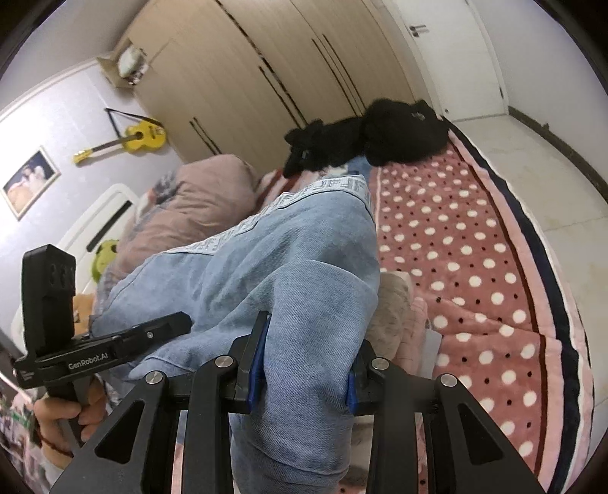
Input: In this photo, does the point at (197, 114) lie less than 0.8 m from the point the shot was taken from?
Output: No
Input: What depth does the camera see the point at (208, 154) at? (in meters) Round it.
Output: 1.93
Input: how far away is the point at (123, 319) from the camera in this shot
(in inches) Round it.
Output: 7
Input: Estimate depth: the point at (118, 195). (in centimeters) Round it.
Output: 137
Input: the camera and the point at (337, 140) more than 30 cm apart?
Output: Yes
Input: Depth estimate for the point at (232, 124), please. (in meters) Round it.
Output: 1.64
